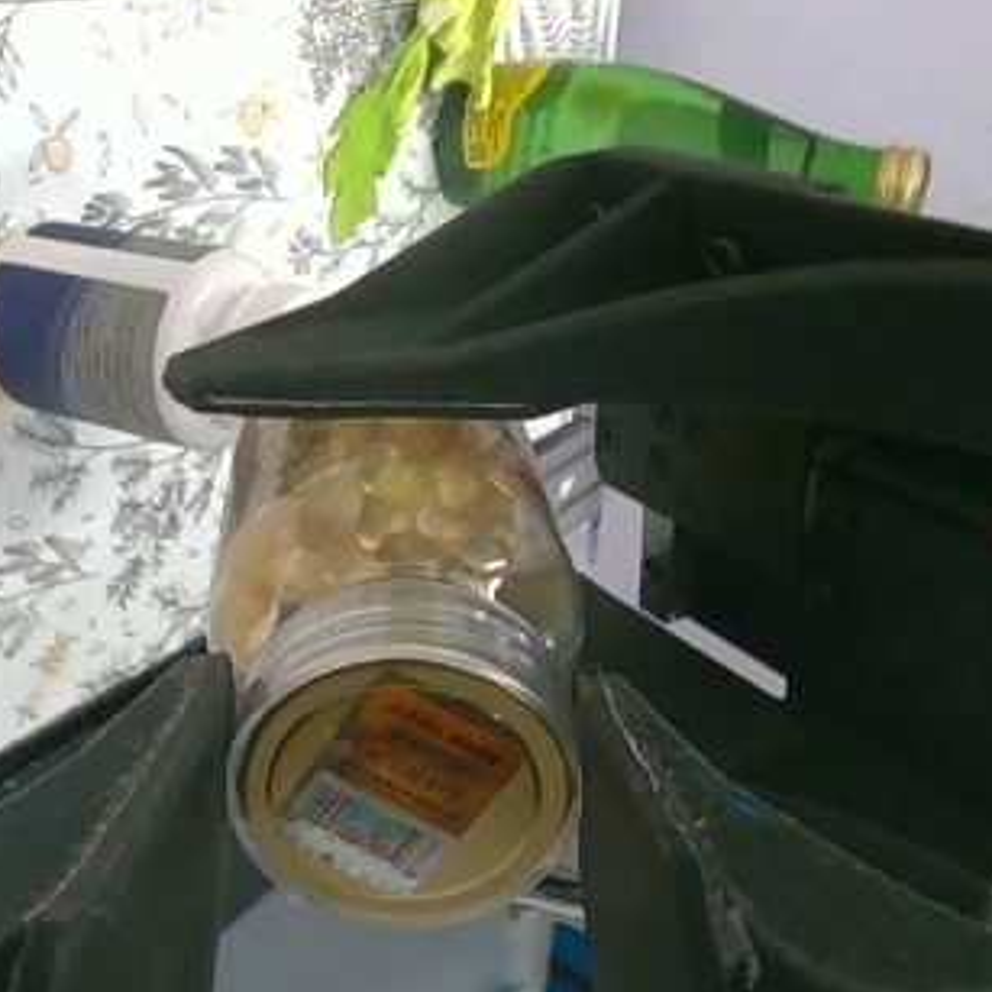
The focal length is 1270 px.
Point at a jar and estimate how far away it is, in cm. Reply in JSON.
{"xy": [395, 589], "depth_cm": 14.2}
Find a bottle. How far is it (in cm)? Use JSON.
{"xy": [554, 111], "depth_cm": 49.1}
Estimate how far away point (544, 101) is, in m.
0.493
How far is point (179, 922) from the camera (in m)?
0.109
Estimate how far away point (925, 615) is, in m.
0.175
